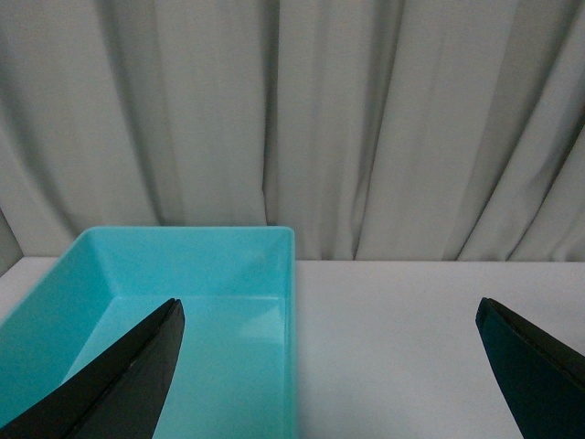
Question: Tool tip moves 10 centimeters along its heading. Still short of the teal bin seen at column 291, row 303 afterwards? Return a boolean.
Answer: True

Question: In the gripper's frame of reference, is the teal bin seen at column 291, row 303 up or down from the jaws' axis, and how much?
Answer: Down: 15.4 centimeters

